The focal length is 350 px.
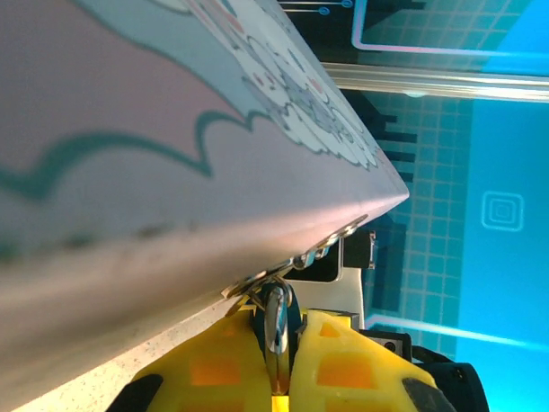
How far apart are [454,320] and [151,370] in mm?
723

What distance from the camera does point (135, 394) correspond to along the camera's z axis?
0.185ft

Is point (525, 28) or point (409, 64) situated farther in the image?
point (409, 64)

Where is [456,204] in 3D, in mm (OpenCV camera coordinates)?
(367, -3, 697)

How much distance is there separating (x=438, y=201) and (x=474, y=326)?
0.805ft

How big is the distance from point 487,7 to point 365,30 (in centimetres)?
19.5

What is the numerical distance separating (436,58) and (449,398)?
661 millimetres

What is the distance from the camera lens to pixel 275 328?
7.5 cm

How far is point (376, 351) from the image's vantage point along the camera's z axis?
7.0 cm

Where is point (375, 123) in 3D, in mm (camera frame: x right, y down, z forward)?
(218, -178, 755)

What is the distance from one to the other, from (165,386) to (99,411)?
245mm

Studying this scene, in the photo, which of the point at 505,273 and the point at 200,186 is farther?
the point at 505,273

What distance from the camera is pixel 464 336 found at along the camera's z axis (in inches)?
25.59

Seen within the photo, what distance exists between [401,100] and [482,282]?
1.329ft

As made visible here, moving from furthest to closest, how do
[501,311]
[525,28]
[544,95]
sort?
[544,95], [501,311], [525,28]

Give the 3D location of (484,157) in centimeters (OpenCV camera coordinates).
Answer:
(42.8, -9.8, 70.4)

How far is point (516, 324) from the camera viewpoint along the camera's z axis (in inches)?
25.16

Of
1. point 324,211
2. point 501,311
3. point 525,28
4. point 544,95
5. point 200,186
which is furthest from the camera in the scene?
point 544,95

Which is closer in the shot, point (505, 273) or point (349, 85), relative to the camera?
point (505, 273)

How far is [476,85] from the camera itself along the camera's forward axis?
71.6 cm

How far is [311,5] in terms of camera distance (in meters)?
0.607

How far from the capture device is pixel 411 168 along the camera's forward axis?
726 mm

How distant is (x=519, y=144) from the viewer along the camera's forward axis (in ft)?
2.289
